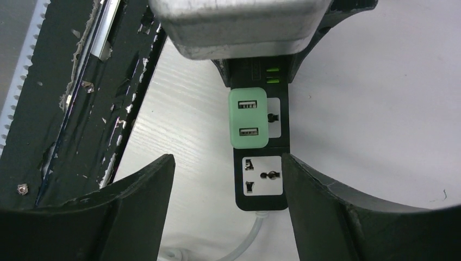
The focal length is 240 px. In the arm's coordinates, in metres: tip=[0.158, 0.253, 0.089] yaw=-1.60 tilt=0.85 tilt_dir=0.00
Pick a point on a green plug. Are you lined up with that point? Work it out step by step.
Green plug: pixel (248, 118)
Going straight down, the gripper lands at: (230, 145)
Error right in the picture ≈ 0.013 m
Error up in the picture ≈ 0.025 m
Picture right, in the arm's axes = (cos(yaw), sin(yaw)) = (cos(-1.60), sin(-1.60)) = (-0.029, -1.000)
Picture up, in the arm's axes = (-sin(yaw), cos(yaw)) = (1.000, -0.029)
Move = error right × picture right + error up × picture up = 0.013 × (-0.029, -1.000) + 0.025 × (1.000, -0.029) = (0.025, -0.014) m
New position = tip + move = (0.158, 0.253) + (0.025, -0.014) = (0.183, 0.239) m
Distance to move = √(0.025² + (-0.014)²) = 0.029 m
Lined up (within 0.02 m)? 0.029 ≥ 0.02, so no
